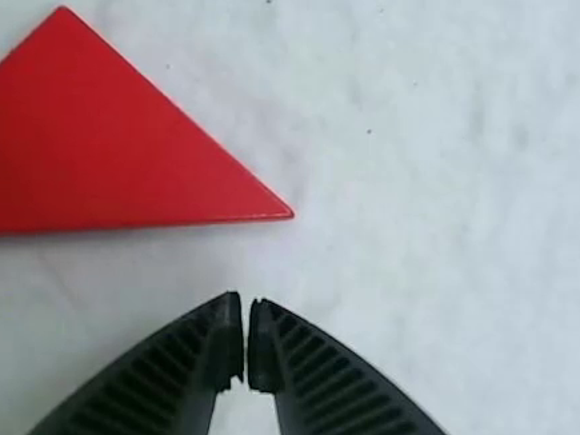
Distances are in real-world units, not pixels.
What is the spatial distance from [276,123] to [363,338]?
0.179 feet

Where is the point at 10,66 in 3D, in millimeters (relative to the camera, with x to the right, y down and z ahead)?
(-59, -32, 125)

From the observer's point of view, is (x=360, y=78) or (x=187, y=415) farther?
(x=360, y=78)

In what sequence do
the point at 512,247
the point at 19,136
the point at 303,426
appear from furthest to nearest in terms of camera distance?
the point at 512,247 → the point at 19,136 → the point at 303,426

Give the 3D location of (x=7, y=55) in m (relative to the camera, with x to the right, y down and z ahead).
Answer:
(-0.063, -0.036, 0.132)

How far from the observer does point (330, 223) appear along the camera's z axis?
14.4 cm

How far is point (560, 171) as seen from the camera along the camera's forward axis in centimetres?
15.7

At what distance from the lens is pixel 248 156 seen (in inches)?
5.54

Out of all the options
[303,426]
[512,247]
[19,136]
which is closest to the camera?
[303,426]

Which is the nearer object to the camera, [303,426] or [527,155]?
[303,426]

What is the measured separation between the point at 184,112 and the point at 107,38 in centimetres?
2.4

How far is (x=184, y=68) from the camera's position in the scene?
0.458 feet

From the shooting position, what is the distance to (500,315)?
0.495ft

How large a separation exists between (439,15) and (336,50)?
2.9cm

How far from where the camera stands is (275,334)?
112 mm

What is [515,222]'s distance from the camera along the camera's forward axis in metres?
0.154

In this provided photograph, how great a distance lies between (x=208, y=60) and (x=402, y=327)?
0.078m

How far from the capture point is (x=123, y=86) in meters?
0.130

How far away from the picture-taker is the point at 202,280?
13.7 cm

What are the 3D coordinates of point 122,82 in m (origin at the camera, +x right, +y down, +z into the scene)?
(-0.036, -0.029, 0.130)

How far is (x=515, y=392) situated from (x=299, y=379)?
7.5 cm

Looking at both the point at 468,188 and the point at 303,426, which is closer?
the point at 303,426

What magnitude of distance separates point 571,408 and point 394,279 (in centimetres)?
5.5
